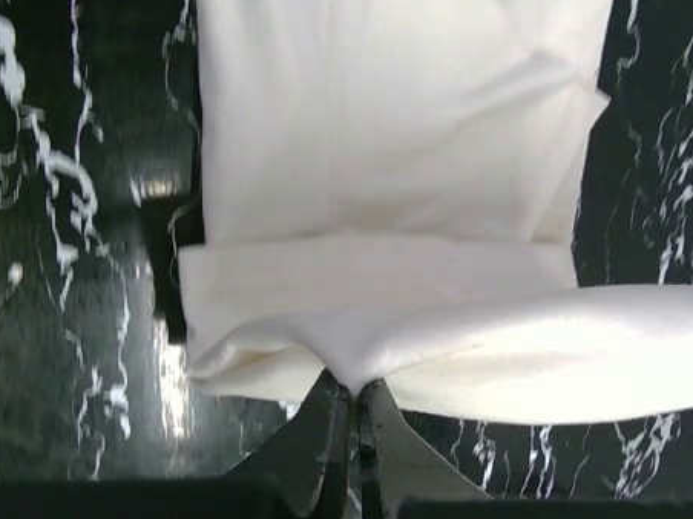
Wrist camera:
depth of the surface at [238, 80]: 27.4 cm
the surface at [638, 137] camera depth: 39.5 cm
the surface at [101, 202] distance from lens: 26.2 cm
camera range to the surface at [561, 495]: 43.6 cm
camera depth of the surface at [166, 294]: 28.1 cm
